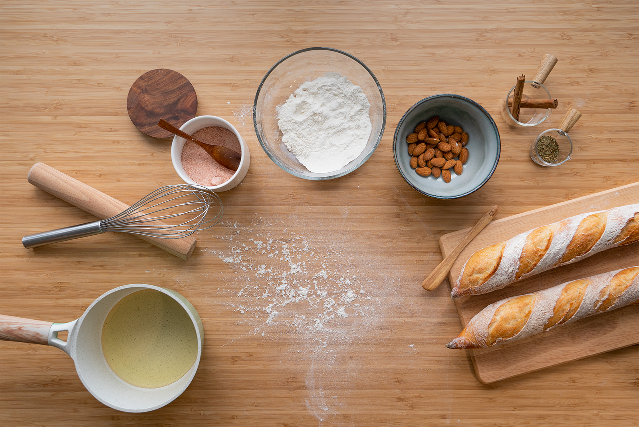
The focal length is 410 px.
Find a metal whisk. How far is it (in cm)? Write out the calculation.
Location: (149, 216)
Endpoints: (22, 242), (220, 203)
Apparent size = √((220 - 22)² + (242 - 203)²) = 202 px
Real size ≈ 28.1 cm
Distance = focal length × real size / apparent size = 410 × 28.1 / 202 = 57.0 cm
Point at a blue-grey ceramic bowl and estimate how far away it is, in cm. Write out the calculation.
Location: (476, 144)
Endpoints: (417, 102), (481, 185)
Apparent size = √((481 - 417)² + (185 - 102)²) = 105 px
Real size ≈ 14.0 cm
Distance = focal length × real size / apparent size = 410 × 14.0 / 105 = 54.7 cm
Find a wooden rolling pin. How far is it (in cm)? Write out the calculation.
Location: (98, 204)
Endpoints: (30, 169), (191, 252)
Apparent size = √((191 - 30)² + (252 - 169)²) = 181 px
Real size ≈ 24.9 cm
Distance = focal length × real size / apparent size = 410 × 24.9 / 181 = 56.4 cm
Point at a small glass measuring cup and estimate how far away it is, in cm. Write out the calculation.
Location: (532, 94)
Endpoints: (516, 126), (553, 56)
Apparent size = √((553 - 516)² + (126 - 56)²) = 79 px
Real size ≈ 11.2 cm
Distance = focal length × real size / apparent size = 410 × 11.2 / 79 = 58.1 cm
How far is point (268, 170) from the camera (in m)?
0.59
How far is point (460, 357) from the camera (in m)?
0.58
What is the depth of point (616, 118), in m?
0.59
